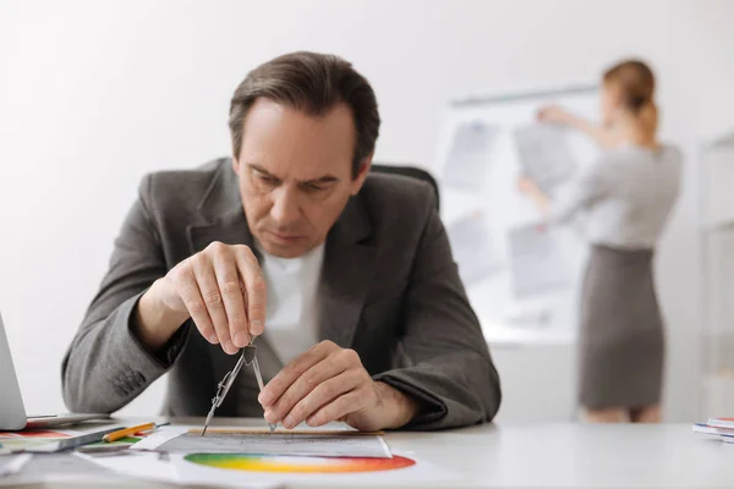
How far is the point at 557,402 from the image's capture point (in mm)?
3281

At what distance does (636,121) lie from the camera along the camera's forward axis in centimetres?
253

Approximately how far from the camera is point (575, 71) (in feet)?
11.0

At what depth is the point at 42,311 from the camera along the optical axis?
345cm

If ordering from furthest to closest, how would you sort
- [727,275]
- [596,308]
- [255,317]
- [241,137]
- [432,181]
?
[727,275] → [596,308] → [432,181] → [241,137] → [255,317]

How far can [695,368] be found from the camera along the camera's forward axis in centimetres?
324

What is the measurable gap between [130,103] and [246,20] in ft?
2.00

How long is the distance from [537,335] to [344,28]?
4.93 ft

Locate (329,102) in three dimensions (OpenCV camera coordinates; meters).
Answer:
(-0.06, -0.22, 1.24)

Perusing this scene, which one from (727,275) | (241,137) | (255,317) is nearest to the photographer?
(255,317)

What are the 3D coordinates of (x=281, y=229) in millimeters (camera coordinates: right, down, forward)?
(-127, -23, 1222)

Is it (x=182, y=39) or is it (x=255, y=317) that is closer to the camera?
(x=255, y=317)

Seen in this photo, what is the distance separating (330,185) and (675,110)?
2.48m

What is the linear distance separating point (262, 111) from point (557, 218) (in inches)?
71.1

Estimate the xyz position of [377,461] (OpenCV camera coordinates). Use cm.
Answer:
(1, 18, 67)

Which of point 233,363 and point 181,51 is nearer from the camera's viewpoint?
point 233,363

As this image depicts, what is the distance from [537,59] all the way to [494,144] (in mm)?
398

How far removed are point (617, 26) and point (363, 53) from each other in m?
1.04

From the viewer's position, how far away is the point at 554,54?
3.37 meters

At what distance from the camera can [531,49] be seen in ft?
11.1

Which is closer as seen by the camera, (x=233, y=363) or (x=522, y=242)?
(x=233, y=363)

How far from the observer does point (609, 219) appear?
261 cm

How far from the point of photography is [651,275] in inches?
103
